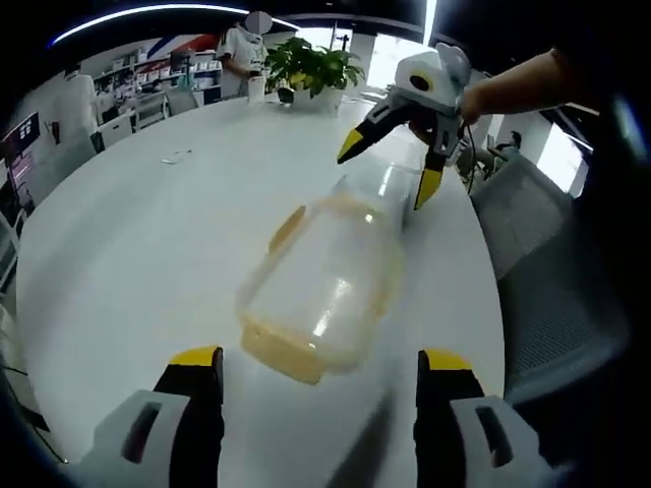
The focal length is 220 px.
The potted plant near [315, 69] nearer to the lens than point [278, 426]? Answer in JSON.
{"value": false}
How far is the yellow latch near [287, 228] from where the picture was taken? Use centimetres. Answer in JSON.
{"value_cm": 18.6}
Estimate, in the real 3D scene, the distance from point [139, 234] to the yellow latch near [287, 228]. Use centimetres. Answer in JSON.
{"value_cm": 19.6}
